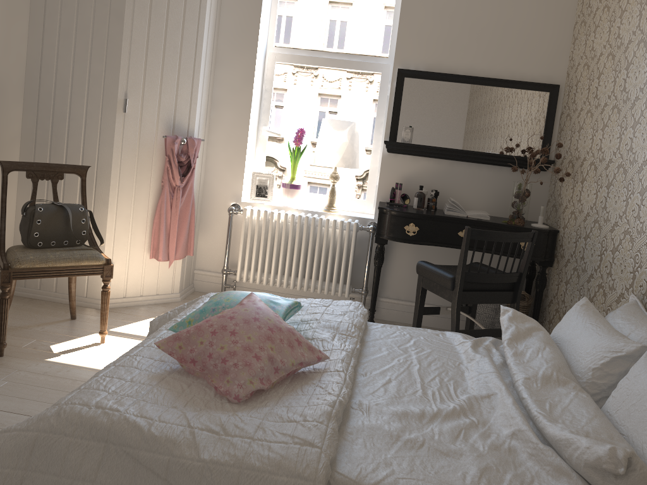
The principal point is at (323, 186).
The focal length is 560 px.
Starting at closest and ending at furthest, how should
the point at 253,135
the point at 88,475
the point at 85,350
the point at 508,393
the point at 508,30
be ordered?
the point at 88,475 → the point at 508,393 → the point at 85,350 → the point at 508,30 → the point at 253,135

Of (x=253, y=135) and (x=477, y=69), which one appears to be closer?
(x=477, y=69)

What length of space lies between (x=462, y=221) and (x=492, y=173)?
1.72 ft

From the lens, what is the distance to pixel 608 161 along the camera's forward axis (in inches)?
108

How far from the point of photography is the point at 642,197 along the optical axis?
2344mm

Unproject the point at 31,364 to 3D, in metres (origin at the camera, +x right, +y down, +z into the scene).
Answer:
(-1.37, 0.84, 2.61)

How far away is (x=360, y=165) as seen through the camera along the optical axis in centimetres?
411

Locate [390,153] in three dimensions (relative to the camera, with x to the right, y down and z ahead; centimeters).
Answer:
(46, -22, 382)

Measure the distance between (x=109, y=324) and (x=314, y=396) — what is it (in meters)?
2.14

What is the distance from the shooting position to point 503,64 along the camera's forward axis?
369 centimetres

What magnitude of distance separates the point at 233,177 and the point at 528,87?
2.10 meters

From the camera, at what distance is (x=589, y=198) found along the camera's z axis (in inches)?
116

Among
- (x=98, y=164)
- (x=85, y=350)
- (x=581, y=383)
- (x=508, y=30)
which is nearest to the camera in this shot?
(x=581, y=383)

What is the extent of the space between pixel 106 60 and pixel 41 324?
1.56 metres

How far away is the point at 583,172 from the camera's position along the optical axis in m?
3.09

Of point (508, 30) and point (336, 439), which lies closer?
point (336, 439)

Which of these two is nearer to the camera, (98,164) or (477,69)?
(98,164)

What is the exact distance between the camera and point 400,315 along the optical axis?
3878 mm

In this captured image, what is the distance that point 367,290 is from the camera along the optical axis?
12.5ft

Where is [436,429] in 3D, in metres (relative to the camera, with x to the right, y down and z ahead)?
(0.30, 0.64, 1.46)

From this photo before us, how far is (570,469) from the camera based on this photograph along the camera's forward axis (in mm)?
1275

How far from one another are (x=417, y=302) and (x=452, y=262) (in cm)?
77

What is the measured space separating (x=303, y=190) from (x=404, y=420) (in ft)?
9.11
